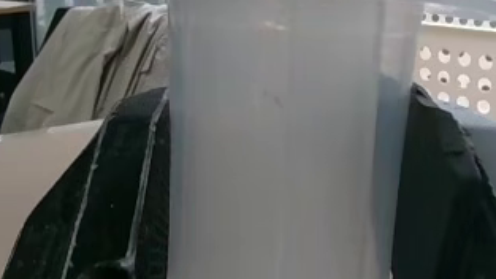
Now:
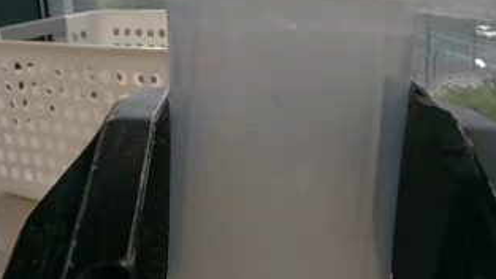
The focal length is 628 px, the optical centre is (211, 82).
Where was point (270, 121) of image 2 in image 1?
moved
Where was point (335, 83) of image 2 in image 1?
moved
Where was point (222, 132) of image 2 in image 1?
moved
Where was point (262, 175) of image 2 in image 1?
moved
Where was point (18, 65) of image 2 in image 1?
hidden
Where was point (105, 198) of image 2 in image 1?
on the gripper
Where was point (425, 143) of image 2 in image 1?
on the gripper
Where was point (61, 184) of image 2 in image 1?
on the gripper
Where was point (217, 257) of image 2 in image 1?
moved
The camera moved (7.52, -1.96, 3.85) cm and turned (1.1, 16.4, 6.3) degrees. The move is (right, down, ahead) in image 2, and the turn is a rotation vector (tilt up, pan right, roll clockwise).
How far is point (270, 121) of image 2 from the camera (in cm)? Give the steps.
Same point in image 1: it moved, so can't triangulate
Estimated depth ~ 8.1 cm
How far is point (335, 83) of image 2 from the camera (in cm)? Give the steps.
Same point in image 1: it moved, so can't triangulate
Estimated depth ~ 8.0 cm
